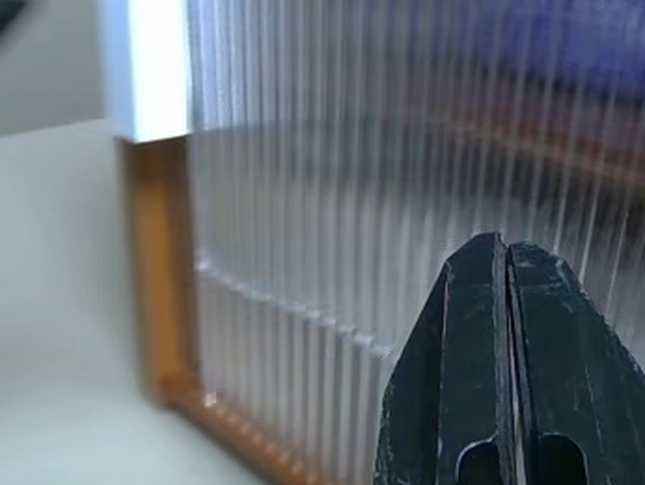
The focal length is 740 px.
The image puts the point at (179, 347) at a depth of 0.243 meters.
Measured from the camera, the point at (591, 327) is 0.082 meters away.
Measured from the camera, the point at (543, 193) is 0.144 meters away.
The nearer to the camera, of the point at (450, 437) and the point at (478, 163), is the point at (450, 437).
The distance between the lens and the point at (148, 293) is 0.232 meters.
The point at (163, 185) sits 0.220 meters from the camera.
